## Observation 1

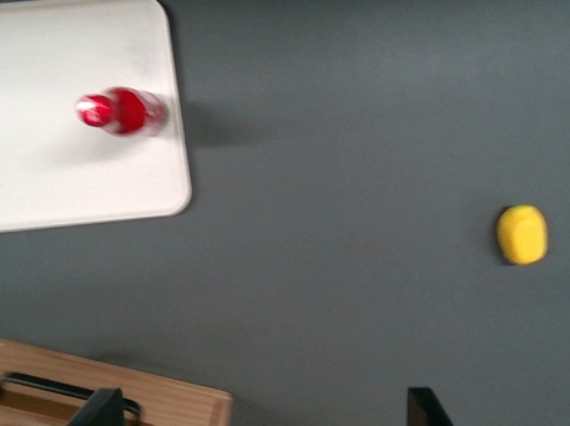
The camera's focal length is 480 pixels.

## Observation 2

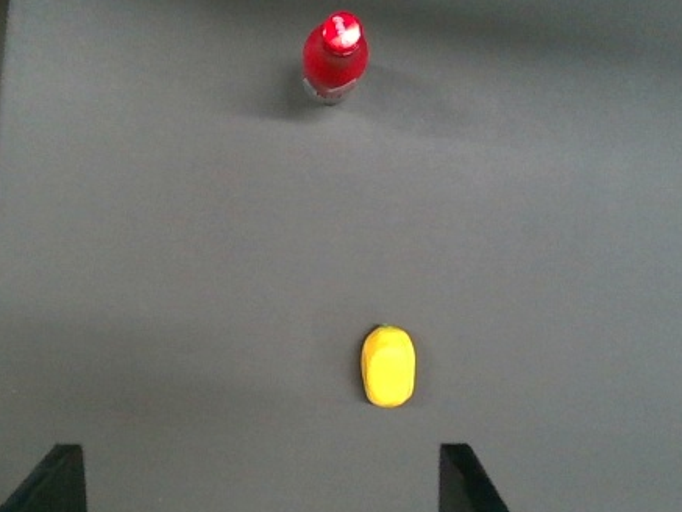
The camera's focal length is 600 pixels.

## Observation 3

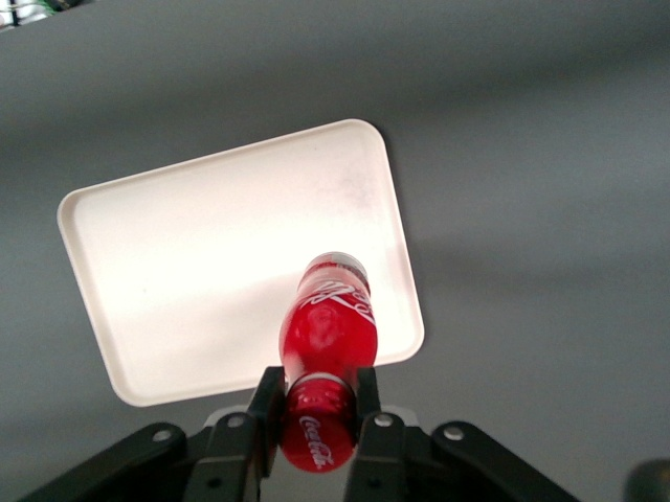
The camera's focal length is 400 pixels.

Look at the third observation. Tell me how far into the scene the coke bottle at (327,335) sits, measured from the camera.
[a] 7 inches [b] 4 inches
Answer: [a] 7 inches
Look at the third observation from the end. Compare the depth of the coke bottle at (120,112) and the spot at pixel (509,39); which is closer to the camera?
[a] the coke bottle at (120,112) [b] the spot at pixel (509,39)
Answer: [a] the coke bottle at (120,112)
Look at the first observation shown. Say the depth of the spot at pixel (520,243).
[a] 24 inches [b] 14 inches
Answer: [a] 24 inches
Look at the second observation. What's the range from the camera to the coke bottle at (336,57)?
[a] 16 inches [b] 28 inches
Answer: [a] 16 inches
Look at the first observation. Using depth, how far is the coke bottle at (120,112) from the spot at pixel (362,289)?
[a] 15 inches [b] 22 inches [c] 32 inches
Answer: [a] 15 inches
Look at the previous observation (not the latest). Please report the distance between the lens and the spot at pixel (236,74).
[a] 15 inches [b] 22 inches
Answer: [b] 22 inches
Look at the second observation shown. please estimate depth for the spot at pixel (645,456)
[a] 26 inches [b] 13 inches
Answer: [a] 26 inches
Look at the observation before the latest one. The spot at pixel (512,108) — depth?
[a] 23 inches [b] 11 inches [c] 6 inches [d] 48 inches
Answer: [a] 23 inches
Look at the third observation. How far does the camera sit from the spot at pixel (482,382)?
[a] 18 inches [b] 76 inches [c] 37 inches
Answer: [a] 18 inches
